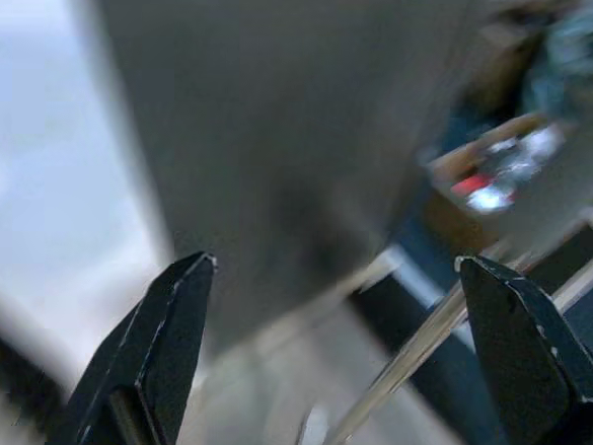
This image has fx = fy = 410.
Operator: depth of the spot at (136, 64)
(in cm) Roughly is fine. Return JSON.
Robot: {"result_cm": 27}
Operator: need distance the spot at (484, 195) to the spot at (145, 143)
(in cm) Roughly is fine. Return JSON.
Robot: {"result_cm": 89}
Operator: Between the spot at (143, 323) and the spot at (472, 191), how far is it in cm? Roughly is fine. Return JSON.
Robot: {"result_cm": 103}
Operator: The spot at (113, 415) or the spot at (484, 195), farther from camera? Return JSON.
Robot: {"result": "spot at (484, 195)"}
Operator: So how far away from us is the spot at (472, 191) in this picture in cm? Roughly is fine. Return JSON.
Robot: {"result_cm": 100}
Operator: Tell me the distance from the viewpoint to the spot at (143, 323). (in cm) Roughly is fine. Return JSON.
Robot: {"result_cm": 8}
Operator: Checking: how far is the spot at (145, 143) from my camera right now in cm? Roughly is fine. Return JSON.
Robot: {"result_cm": 32}
